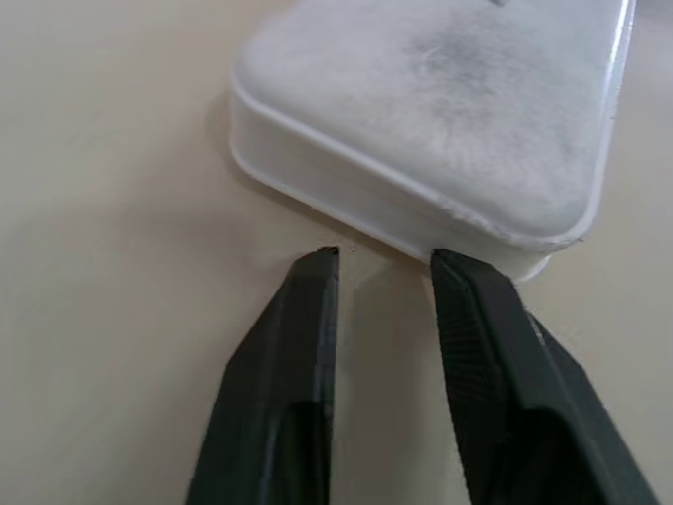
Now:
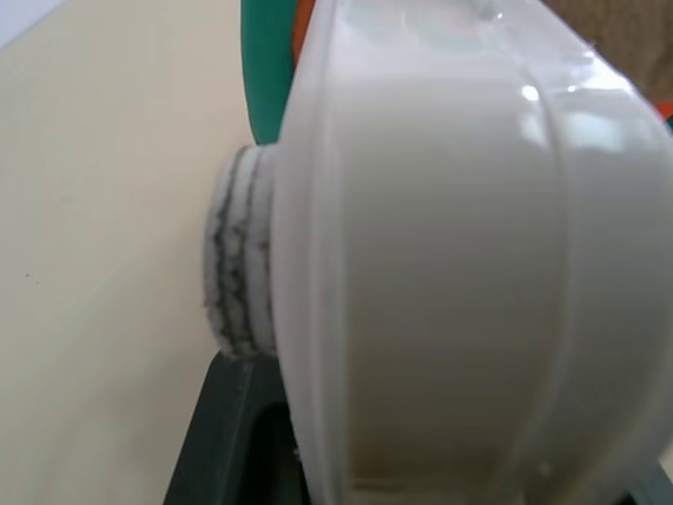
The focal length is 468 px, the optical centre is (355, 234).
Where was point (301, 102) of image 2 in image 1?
moved
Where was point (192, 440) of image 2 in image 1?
on the gripper
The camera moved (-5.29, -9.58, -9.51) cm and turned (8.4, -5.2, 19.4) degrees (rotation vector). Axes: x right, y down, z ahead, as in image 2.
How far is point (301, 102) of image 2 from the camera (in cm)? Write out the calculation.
Same point in image 1: it moved, so can't triangulate
Depth: about 6.3 cm
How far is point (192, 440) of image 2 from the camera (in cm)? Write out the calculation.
Same point in image 1: it moves with the camera, so can't triangulate
Depth: about 6.2 cm
